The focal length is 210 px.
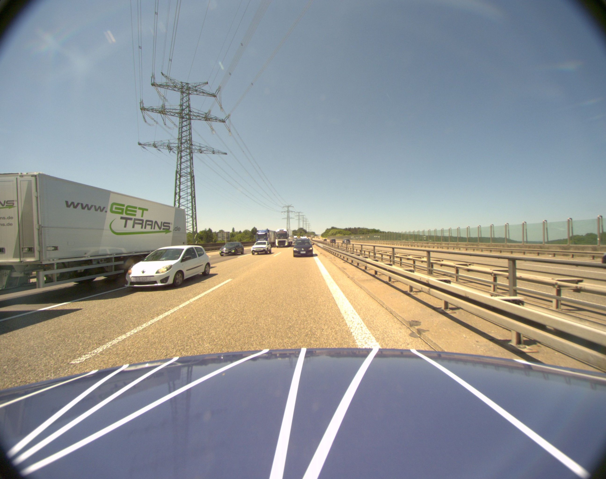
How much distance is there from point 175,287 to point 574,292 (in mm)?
10185

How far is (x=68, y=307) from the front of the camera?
238 inches

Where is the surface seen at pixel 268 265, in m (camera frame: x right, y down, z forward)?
(-2.36, 1.56, 13.99)

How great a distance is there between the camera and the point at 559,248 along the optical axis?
66.0 ft

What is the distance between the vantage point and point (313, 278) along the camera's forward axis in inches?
355

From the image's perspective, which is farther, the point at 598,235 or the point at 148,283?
the point at 598,235

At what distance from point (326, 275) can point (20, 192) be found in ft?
32.2

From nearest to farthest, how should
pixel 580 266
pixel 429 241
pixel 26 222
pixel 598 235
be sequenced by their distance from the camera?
pixel 26 222, pixel 580 266, pixel 598 235, pixel 429 241

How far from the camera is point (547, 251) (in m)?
20.1

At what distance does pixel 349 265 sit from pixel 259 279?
5.15 meters

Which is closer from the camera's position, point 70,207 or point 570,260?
point 70,207

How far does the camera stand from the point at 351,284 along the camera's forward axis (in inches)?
299

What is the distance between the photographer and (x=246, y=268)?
12867 mm

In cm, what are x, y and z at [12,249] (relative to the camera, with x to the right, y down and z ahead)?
(-792, 20, 579)

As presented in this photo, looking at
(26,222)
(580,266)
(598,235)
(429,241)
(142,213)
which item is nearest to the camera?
(26,222)

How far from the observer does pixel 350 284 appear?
763 cm

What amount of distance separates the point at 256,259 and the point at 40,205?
13358 millimetres

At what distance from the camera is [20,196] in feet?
18.8

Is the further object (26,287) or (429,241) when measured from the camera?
(429,241)

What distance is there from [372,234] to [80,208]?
255ft

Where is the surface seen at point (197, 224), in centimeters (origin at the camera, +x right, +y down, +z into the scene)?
(-3841, -610, 7659)

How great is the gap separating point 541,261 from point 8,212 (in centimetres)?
2894

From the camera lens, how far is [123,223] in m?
8.61
